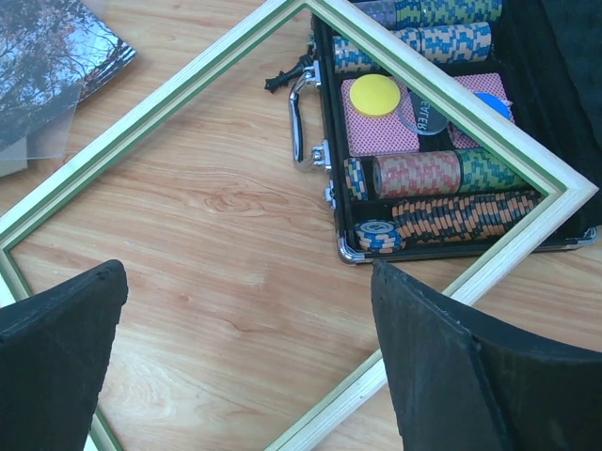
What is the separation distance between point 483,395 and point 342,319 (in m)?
0.28

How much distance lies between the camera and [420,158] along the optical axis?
14.16 inches

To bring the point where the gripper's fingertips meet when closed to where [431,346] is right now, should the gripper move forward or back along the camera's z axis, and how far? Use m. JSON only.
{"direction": "back", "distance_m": 0.049}

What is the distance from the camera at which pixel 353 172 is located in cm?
35.5

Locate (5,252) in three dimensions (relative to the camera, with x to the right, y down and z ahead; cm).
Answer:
(-28.8, 2.6, 36.4)

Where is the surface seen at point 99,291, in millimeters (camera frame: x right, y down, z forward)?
(-63, 21, 119)

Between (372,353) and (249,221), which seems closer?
(372,353)

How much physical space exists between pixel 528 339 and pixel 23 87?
0.53m

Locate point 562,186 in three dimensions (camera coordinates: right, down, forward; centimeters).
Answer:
(20.0, -3.0, 33.0)

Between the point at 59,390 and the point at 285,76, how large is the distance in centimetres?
39.5

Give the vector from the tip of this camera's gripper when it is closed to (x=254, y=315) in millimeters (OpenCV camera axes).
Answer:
(-20, 62, 207)

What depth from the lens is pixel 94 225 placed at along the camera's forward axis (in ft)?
1.26

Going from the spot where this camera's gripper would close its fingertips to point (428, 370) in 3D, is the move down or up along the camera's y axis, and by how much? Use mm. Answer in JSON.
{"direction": "down", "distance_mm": 18}

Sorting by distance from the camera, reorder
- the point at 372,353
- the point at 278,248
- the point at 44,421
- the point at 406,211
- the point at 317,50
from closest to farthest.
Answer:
1. the point at 44,421
2. the point at 372,353
3. the point at 406,211
4. the point at 278,248
5. the point at 317,50

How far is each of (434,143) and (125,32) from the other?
0.39 m

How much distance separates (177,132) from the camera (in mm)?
424

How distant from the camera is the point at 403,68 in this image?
38.3 cm

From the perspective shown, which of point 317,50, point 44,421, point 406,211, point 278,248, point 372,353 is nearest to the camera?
point 44,421

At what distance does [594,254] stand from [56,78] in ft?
1.88

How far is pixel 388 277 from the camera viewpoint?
0.430 feet

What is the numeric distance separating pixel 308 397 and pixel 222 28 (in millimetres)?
418

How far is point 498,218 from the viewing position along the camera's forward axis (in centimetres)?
34.7

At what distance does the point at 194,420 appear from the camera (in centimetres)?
32.3

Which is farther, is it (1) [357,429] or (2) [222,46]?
(2) [222,46]

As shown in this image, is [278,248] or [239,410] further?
[278,248]

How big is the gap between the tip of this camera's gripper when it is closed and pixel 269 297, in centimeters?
21.8

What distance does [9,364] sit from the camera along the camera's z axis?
0.250 feet
